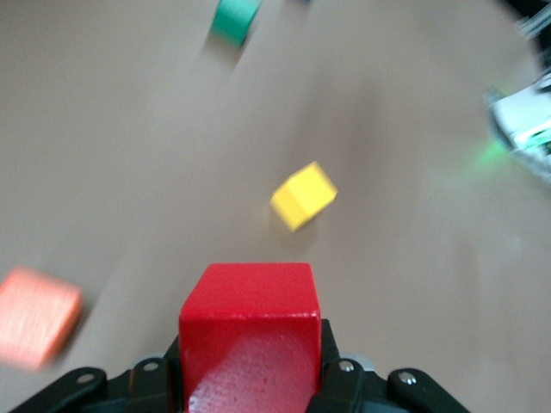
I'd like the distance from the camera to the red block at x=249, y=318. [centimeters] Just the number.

11

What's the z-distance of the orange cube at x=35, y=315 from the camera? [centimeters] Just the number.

24

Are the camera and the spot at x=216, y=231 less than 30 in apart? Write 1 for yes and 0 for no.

1

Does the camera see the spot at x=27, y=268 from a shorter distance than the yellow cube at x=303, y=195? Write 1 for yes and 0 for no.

1

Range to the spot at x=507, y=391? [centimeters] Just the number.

48

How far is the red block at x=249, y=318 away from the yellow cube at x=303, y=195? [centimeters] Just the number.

30

